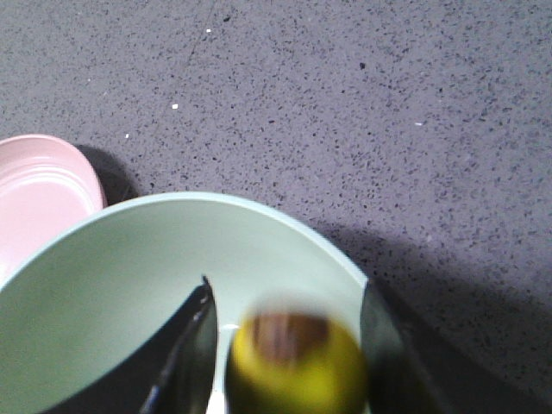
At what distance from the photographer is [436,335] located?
87 millimetres

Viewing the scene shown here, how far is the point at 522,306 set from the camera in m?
0.199

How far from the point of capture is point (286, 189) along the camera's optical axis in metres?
0.263

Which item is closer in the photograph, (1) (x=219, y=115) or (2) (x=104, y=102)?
(1) (x=219, y=115)

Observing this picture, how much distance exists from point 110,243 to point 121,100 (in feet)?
0.664

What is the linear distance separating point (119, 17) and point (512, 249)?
37.6 centimetres

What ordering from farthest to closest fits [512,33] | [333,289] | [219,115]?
[219,115] → [512,33] → [333,289]

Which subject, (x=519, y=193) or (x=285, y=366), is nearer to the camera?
(x=285, y=366)

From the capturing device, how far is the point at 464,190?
0.754 feet

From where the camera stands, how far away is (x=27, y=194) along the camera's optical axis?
0.326 m

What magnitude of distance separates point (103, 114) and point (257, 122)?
0.140 meters

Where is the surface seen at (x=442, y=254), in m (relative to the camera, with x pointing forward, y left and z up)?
(0.220, -0.085, -0.029)

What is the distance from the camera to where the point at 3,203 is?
1.085ft

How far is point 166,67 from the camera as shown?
13.60 inches

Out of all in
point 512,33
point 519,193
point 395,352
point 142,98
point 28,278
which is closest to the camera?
point 395,352

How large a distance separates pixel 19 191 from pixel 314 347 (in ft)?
1.040

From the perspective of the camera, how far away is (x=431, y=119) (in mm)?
253

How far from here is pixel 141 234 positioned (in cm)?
17.7

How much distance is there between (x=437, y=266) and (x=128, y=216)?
0.500 feet

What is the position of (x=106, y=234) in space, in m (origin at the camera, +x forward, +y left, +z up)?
(0.175, 0.071, -0.015)

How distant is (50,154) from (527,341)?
1.068ft

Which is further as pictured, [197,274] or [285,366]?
[197,274]

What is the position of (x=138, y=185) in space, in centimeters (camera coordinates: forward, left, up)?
(30.2, 10.1, 0.9)
